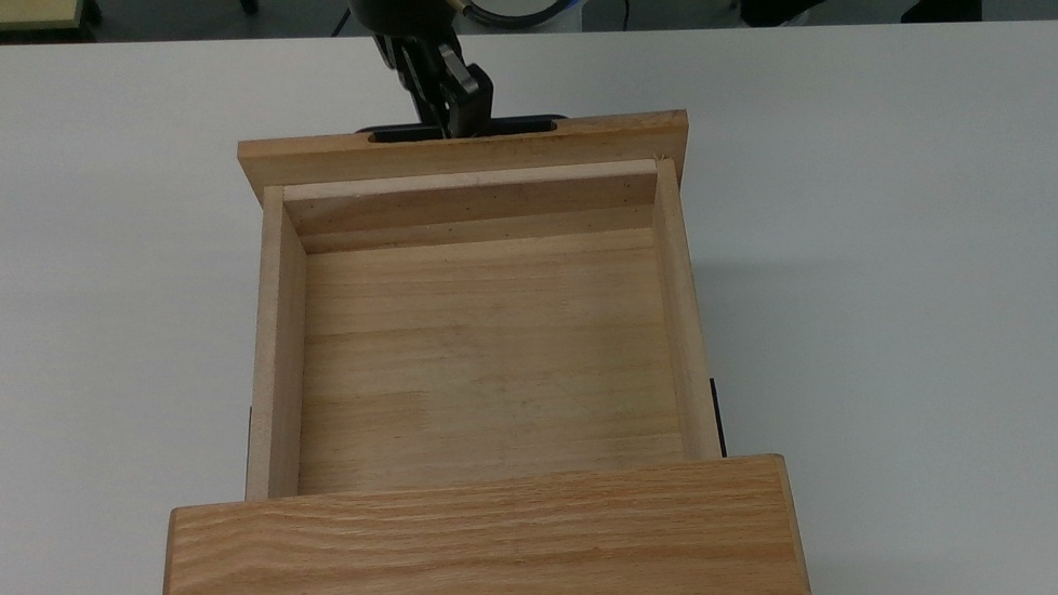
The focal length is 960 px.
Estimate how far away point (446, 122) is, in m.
0.670
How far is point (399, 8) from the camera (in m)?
0.577
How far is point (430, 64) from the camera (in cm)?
62.0
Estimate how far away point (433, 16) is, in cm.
59.0
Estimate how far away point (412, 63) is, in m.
0.629
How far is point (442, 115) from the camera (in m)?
0.665
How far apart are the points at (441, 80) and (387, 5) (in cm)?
8.8
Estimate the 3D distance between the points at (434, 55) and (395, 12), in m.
0.039
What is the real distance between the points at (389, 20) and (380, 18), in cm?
0.6
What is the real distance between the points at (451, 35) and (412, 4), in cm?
3.7
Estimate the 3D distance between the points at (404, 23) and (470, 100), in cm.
6.1
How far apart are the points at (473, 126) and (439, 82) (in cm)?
3.6
